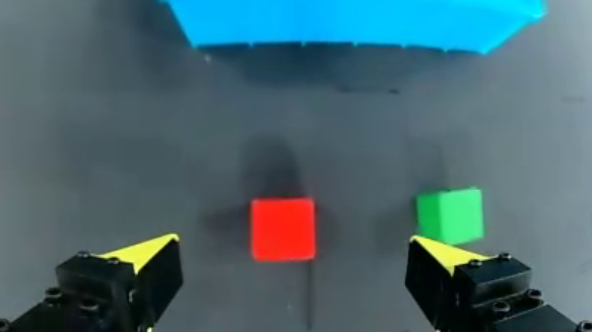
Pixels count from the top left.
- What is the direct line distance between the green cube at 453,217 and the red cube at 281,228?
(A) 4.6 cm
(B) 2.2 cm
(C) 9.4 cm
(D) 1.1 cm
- C
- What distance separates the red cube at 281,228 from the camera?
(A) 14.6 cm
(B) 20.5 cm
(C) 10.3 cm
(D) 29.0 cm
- A
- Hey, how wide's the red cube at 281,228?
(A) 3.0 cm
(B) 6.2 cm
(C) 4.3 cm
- A
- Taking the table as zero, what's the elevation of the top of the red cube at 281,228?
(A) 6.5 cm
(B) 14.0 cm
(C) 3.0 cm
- C
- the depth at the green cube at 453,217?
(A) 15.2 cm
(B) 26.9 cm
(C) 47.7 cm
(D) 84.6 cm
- A
